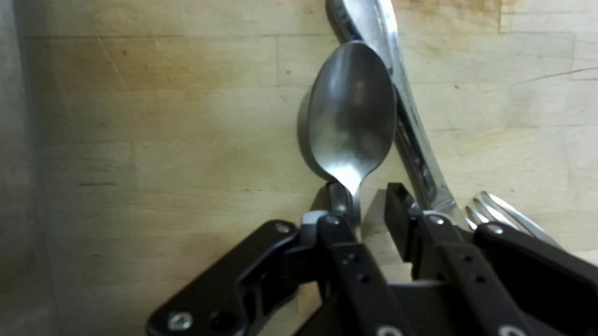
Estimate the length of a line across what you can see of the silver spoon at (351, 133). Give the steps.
Actual span ≈ 3.9 cm
Opposite edges: (307, 125), (392, 141)
Span in pixels = √((392 - 307)² + (141 - 125)²) = 86 px
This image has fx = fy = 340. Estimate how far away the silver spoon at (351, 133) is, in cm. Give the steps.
Depth = focal length · actual span / span in pixels = 340 · 3.9 / 86 = 15.4 cm
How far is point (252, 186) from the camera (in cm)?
17.0
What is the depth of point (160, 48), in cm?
15.6
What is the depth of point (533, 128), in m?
0.179
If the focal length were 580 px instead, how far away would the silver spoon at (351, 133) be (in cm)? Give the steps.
Depth = focal length · actual span / span in pixels = 580 · 3.9 / 86 = 26.3 cm
